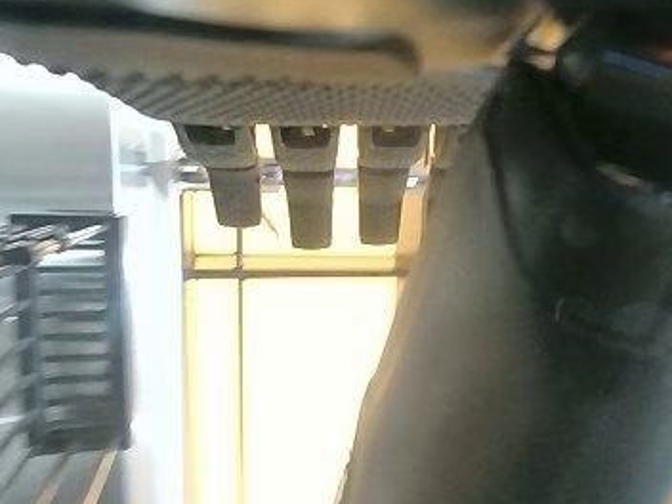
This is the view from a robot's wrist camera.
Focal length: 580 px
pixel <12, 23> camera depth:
6.5 cm
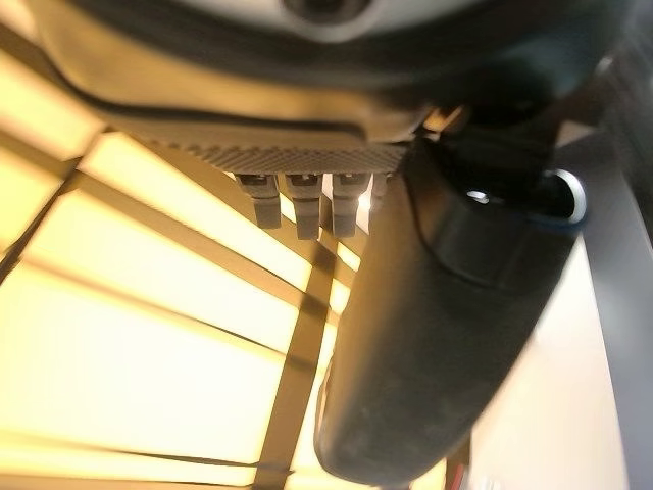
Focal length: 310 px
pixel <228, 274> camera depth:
16.2 cm
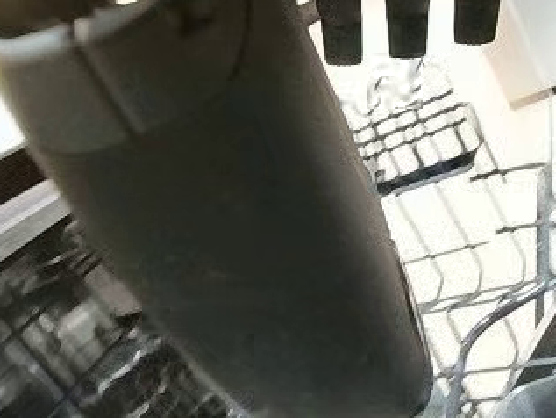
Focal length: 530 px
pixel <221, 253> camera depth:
6.7 cm
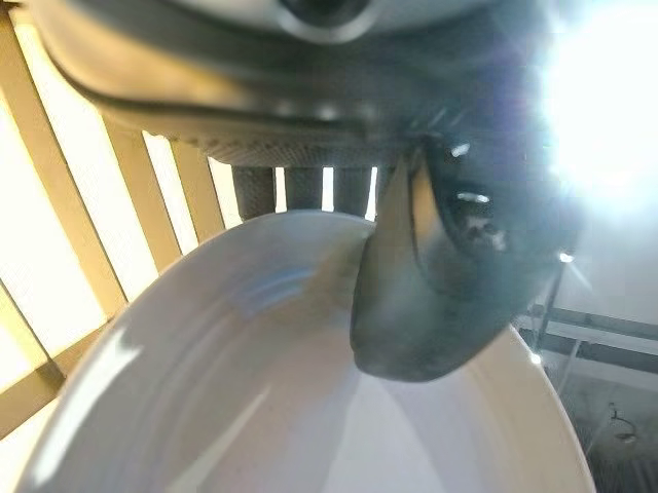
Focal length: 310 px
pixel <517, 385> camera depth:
12.6 cm
